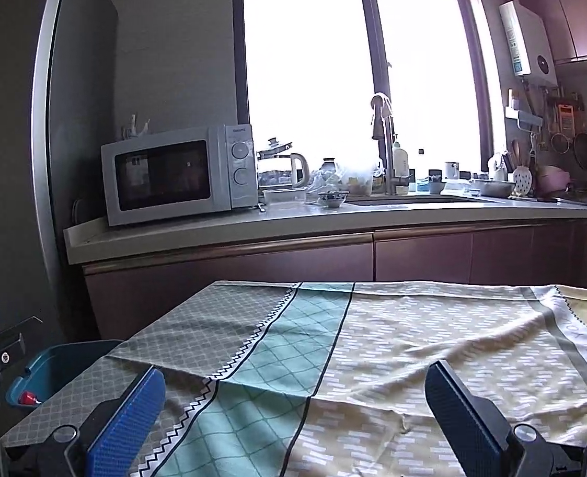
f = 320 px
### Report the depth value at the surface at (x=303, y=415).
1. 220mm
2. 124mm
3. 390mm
1

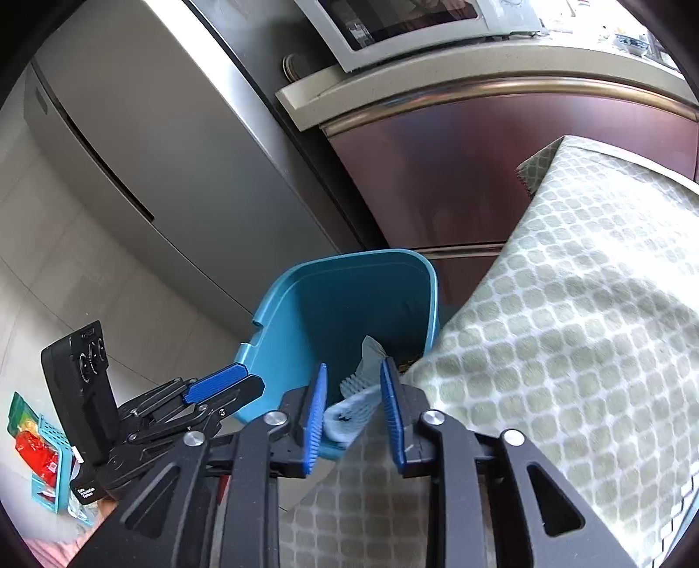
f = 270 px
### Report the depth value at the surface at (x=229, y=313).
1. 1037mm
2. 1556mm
1

